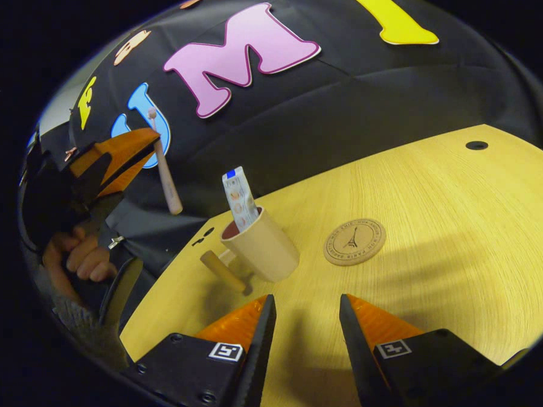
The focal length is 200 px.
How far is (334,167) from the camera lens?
51.7 centimetres

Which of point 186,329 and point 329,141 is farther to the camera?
point 329,141

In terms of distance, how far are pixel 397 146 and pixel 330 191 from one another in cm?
24.4

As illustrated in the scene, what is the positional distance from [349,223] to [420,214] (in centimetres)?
11.2

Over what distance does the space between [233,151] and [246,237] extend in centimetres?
38.1

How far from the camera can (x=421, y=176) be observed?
0.268 m

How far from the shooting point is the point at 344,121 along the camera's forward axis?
16.07 inches

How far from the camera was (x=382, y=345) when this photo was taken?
56 mm

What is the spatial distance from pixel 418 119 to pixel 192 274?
749 mm

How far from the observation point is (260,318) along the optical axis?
110mm

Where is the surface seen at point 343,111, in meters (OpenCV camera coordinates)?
(0.160, -0.252, 0.391)

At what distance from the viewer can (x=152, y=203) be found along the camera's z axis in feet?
2.524

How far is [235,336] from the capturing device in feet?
0.284

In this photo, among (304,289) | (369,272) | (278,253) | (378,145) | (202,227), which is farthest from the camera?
(202,227)

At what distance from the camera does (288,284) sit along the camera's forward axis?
10.01 inches

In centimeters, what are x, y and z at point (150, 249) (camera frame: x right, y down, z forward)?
(-68.9, 26.9, 90.8)

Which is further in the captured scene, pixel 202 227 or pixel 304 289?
pixel 202 227

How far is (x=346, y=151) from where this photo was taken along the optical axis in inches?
18.54

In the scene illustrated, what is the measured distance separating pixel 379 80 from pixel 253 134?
0.355 meters

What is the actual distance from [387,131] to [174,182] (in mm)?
713

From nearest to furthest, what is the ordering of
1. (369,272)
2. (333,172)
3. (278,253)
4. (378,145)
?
1. (369,272)
2. (278,253)
3. (378,145)
4. (333,172)

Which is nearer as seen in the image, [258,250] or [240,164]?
[258,250]

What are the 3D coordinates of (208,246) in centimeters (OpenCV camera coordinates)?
(-20.4, 14.8, 58.0)
